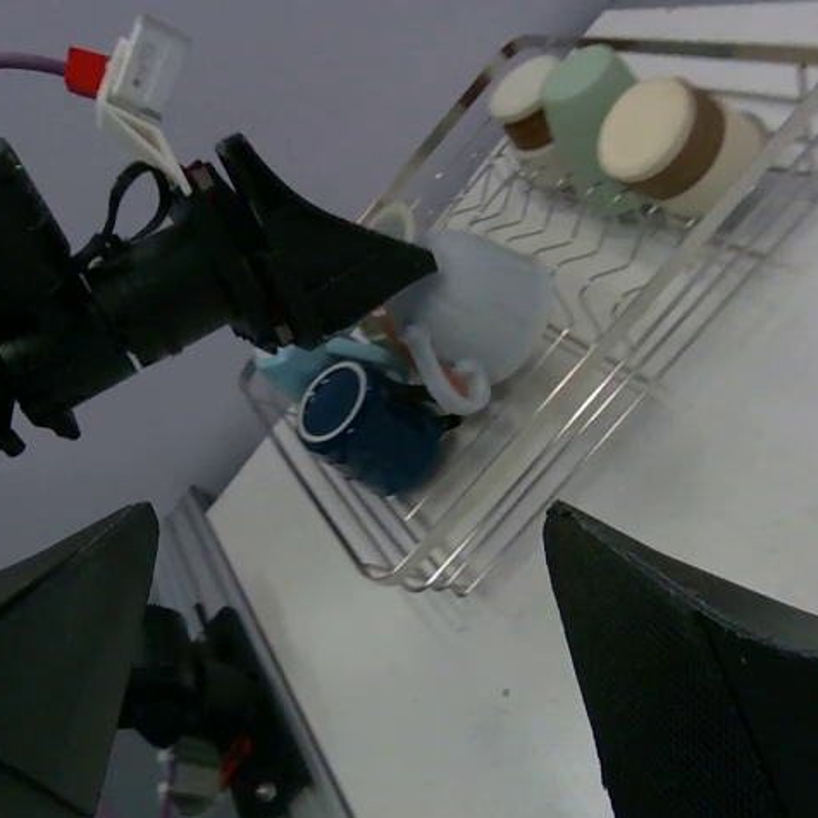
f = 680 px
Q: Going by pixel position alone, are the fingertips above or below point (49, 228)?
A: below
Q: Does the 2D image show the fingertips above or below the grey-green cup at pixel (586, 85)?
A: below
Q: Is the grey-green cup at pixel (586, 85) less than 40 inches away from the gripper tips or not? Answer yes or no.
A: yes
